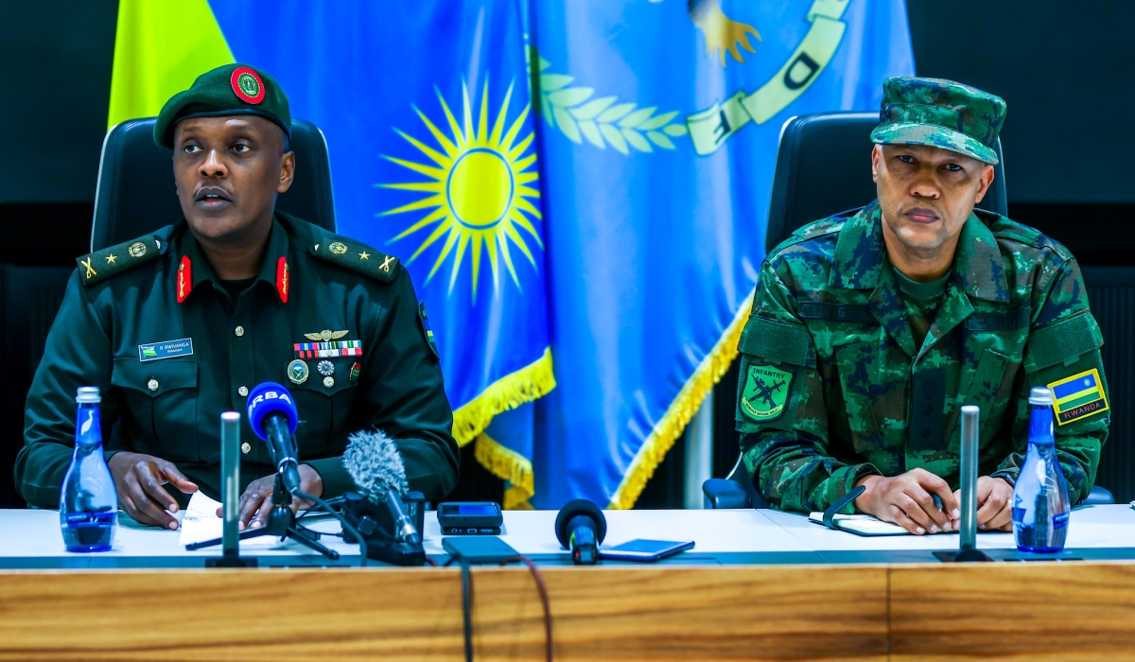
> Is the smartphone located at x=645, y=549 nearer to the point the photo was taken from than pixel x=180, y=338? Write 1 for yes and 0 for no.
1
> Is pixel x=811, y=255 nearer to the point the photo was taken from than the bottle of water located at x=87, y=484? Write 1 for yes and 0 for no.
0
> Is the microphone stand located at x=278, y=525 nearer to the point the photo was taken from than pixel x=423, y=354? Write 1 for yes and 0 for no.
1
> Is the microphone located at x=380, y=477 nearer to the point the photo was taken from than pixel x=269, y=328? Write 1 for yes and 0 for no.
1
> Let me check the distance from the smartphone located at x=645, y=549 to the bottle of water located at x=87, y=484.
76.5 cm.
